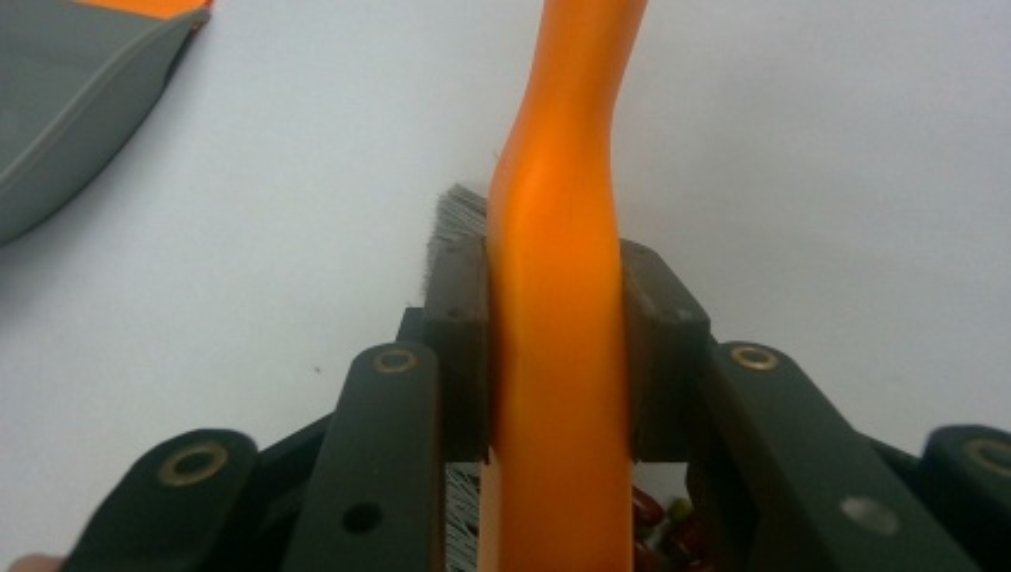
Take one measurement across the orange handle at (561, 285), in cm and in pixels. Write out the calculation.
Actual size ≈ 2.0 cm
Endpoints: (491, 284), (620, 287)
Size in the image = √((620 - 491)² + (287 - 284)²) = 129 px
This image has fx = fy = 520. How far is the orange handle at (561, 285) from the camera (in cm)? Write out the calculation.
Distance = focal length · actual size / size in the image = 520 · 2.0 / 129 = 8.1 cm
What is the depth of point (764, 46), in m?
0.138
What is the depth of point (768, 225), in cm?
12.7
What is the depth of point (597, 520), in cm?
7.7
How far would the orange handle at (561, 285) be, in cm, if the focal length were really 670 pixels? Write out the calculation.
Distance = focal length · actual size / size in the image = 670 · 2.0 / 129 = 10.4 cm
